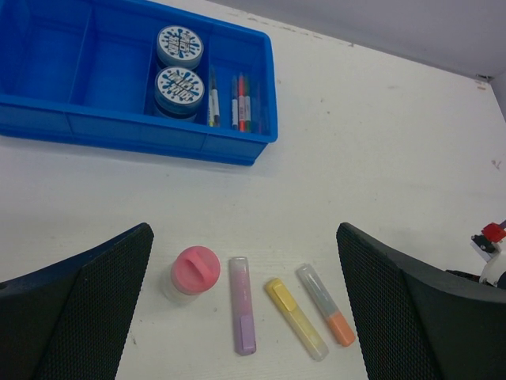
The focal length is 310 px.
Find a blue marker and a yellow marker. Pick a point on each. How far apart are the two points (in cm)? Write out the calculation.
Blue marker: pixel (234, 78), depth: about 52.3 cm
Yellow marker: pixel (277, 289), depth: about 40.9 cm
Difference in the image plane: about 32.8 cm
Depth difference = 52.3 - 40.9 = 11.4 cm
Distance = sqrt(difference in the image plane^2 + depth difference^2) = sqrt(32.8^2 + 11.4^2) = 34.7 cm
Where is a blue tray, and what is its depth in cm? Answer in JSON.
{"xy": [67, 73], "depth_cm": 43.0}
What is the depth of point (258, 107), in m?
0.463
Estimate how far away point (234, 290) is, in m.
0.398
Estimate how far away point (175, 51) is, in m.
0.418
